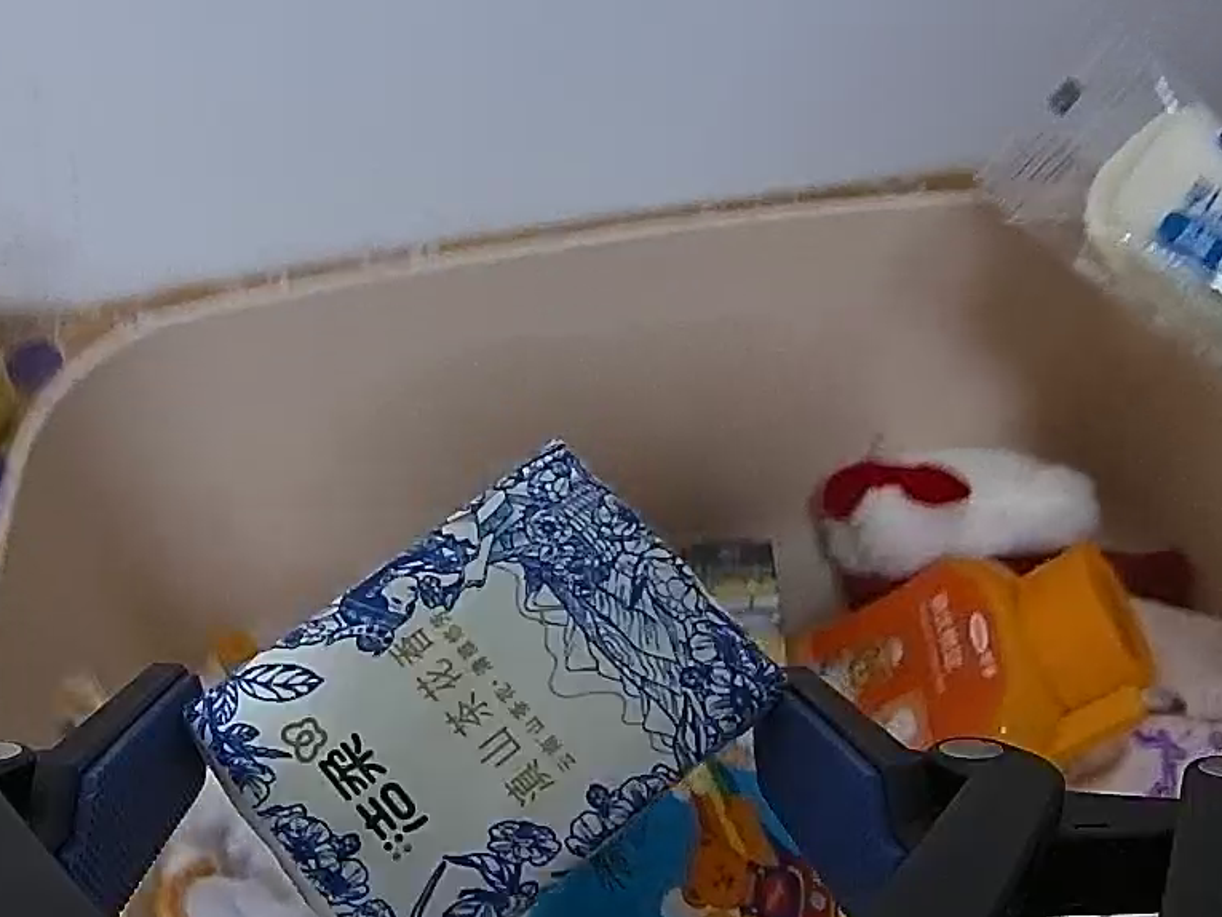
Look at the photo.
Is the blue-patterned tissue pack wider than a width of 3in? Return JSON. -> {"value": false}
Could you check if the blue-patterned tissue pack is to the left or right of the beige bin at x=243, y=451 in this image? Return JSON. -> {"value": "right"}
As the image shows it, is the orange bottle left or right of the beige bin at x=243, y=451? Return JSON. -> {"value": "right"}
